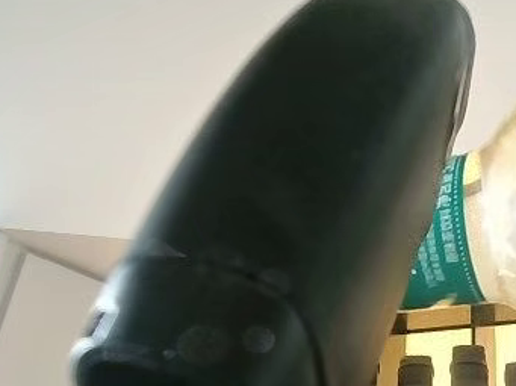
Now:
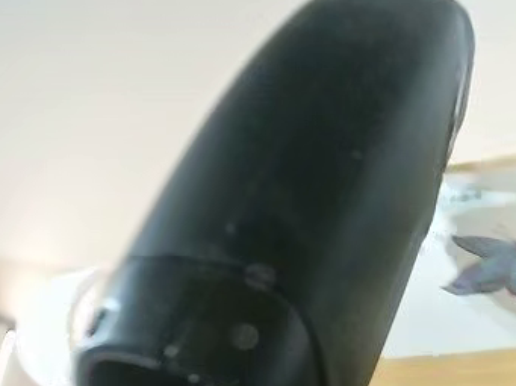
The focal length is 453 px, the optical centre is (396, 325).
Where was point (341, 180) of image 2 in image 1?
on the gripper
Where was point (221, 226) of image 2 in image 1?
on the gripper
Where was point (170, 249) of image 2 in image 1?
on the gripper
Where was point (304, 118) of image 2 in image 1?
on the gripper
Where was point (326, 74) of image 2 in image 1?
on the gripper
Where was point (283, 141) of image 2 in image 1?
on the gripper
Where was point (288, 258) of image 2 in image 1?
on the gripper
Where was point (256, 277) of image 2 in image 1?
on the gripper
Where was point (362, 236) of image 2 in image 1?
on the gripper
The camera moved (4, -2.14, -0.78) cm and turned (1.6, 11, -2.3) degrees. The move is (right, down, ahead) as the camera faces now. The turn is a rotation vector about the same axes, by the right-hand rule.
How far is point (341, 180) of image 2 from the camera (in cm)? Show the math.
Match in image 1: it moves with the camera, so can't triangulate
Estimated depth ≈ 5.6 cm
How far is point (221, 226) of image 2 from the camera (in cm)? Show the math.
Match in image 1: it moves with the camera, so can't triangulate
Estimated depth ≈ 5.0 cm
